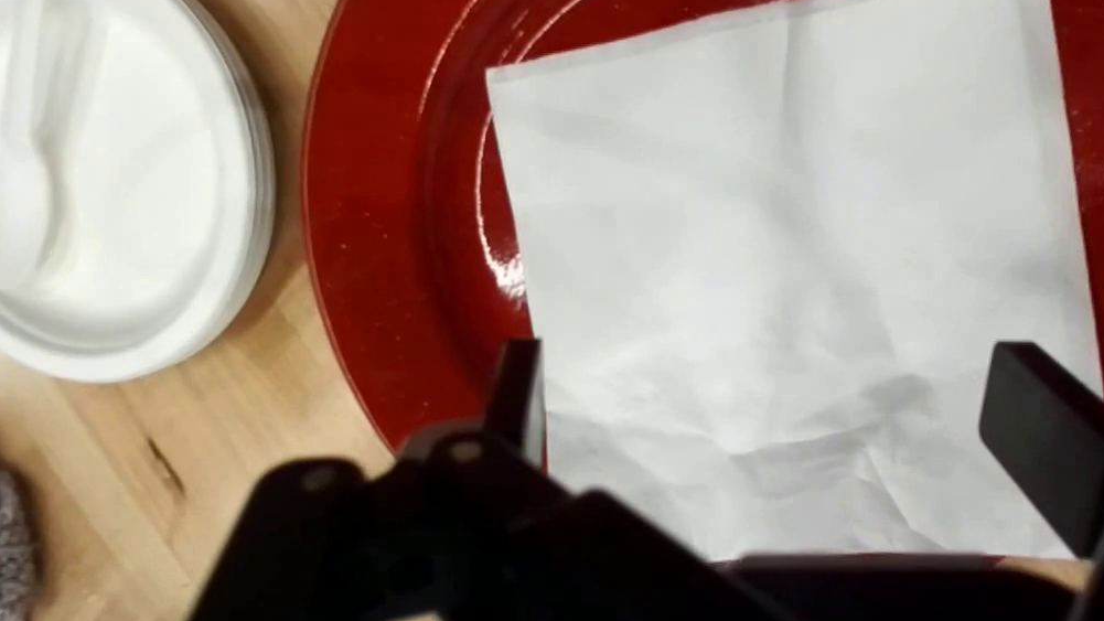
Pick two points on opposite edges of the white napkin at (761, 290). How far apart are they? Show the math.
Physical size ≈ 16.4 cm
Endpoints: (531, 324), (1084, 243)
Apparent size = sqrt((1084 - 531)^2 + (324 - 243)^2) = 559 px
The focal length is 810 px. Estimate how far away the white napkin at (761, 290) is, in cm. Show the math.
Depth = focal length * physical size / apparent size = 810 * 16.4 / 559 = 23.8 cm
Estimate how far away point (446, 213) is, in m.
0.271
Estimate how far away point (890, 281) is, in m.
0.240
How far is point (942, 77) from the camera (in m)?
0.223
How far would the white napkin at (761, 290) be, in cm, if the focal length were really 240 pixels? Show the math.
Depth = focal length * physical size / apparent size = 240 * 16.4 / 559 = 7.0 cm
